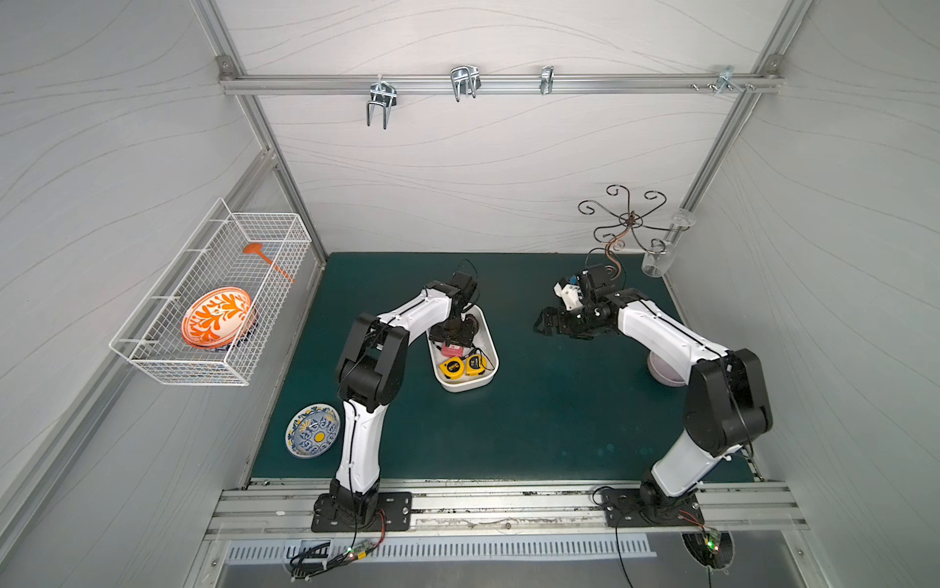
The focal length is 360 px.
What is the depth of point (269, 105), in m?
0.871
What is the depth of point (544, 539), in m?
0.721
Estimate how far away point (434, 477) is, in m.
0.808
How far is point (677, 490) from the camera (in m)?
0.619
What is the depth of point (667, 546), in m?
0.717
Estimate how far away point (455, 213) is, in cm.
113.1
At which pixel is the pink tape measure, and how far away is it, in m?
(449, 350), 0.974 m
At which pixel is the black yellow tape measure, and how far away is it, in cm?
(476, 364), 94.3 cm
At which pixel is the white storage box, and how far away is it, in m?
(483, 341), 1.007 m
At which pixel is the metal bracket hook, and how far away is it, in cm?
(726, 82), 78.4 cm
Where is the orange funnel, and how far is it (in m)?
(251, 248), 0.793 m
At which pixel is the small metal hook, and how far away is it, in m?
(546, 86), 0.796 m
